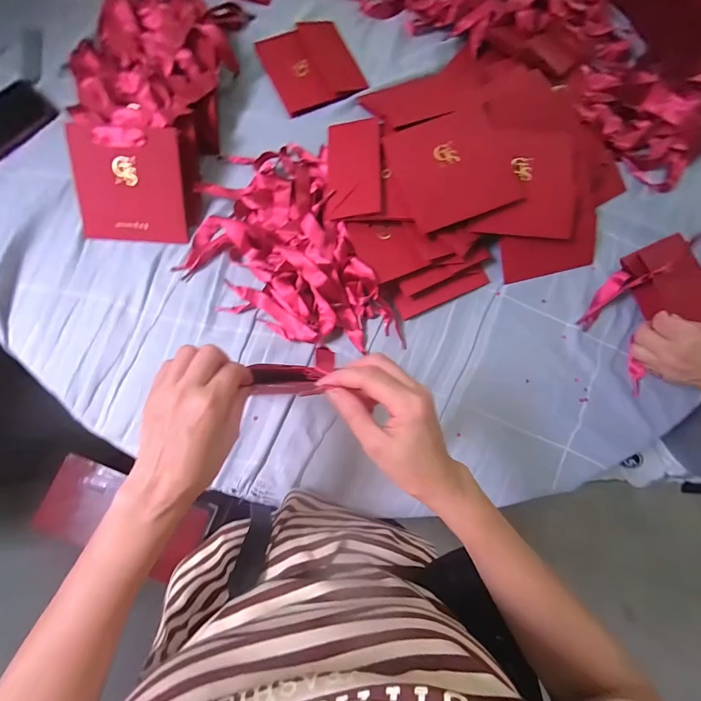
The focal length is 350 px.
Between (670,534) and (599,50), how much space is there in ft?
5.61

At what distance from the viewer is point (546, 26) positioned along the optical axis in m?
0.52

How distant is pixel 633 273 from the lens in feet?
1.56

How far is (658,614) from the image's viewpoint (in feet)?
4.57

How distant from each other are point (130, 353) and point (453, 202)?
46.1 cm

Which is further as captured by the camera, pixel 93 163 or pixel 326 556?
pixel 93 163

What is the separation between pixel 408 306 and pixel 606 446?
1.059 feet

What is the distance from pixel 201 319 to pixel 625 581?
1942mm

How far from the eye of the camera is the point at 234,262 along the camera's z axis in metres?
0.48

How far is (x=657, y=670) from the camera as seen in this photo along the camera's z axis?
132.0cm

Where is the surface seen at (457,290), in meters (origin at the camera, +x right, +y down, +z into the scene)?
(0.149, -0.084, 0.489)

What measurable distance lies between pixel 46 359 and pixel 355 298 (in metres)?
0.41

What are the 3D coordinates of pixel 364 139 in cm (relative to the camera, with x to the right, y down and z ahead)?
(1.9, -27.6, 45.7)

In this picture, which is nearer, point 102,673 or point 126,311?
point 102,673

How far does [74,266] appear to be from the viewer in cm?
47.7

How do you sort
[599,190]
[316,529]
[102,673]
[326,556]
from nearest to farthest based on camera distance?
[102,673] < [326,556] < [316,529] < [599,190]

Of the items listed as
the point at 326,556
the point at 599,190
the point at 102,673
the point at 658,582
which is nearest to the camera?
the point at 102,673

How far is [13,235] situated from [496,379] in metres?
0.68

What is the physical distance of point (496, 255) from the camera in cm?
48.9

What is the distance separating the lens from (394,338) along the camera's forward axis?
0.48m

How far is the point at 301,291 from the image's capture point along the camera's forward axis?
0.45 m

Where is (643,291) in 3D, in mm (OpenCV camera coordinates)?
(398, -79, 474)
